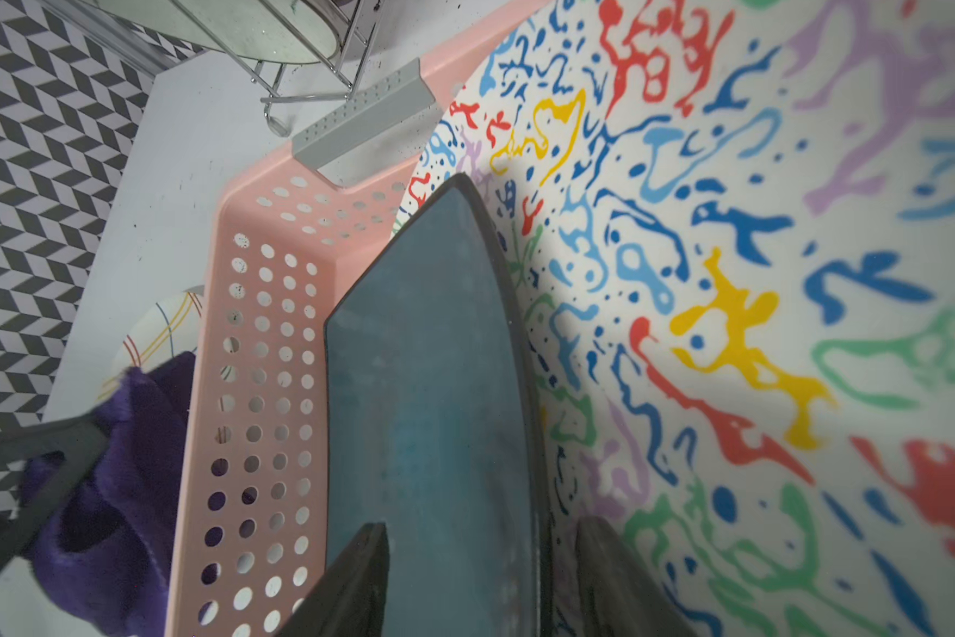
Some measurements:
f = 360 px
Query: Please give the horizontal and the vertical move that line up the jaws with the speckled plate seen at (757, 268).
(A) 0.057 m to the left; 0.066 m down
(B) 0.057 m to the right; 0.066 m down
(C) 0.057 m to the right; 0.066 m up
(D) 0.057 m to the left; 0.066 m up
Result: C
